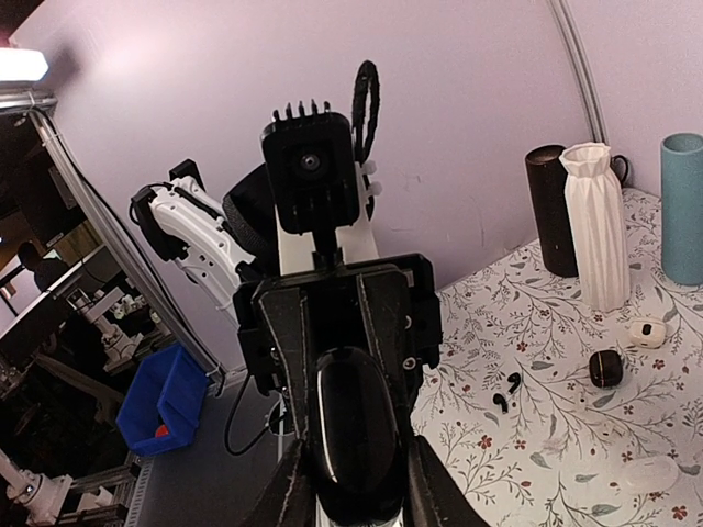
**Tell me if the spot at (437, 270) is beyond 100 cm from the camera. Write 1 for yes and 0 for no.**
0

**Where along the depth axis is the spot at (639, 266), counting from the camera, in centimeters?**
49.7 cm

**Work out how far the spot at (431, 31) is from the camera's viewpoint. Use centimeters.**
59.0 cm

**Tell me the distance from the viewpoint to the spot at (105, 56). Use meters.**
0.520 m

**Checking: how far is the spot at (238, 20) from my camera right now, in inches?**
21.3 in

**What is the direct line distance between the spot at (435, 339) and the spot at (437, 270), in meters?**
0.617 m

